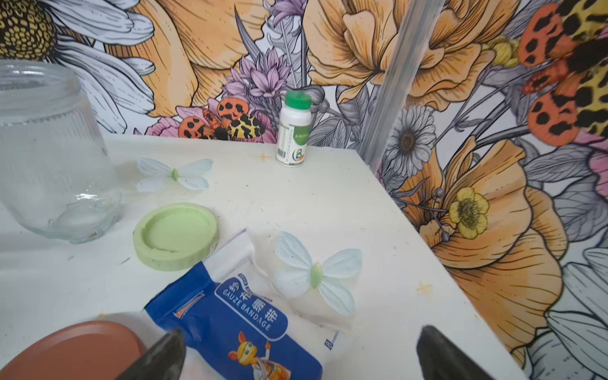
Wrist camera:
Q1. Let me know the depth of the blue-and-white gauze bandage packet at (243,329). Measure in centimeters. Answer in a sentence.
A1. Seen from the camera, the blue-and-white gauze bandage packet at (243,329) lies at a depth of 16.1 centimeters.

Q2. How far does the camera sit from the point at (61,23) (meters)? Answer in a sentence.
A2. From where the picture was taken, the point at (61,23) is about 0.322 meters away.

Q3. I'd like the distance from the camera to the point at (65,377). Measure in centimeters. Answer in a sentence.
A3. From the viewpoint of this photo, the point at (65,377) is 13.4 centimeters away.

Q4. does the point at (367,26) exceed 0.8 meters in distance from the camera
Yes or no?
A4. no

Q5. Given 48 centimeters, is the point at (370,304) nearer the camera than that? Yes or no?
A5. yes

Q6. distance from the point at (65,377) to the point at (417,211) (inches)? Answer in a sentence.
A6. The point at (65,377) and the point at (417,211) sit about 17.7 inches from each other.

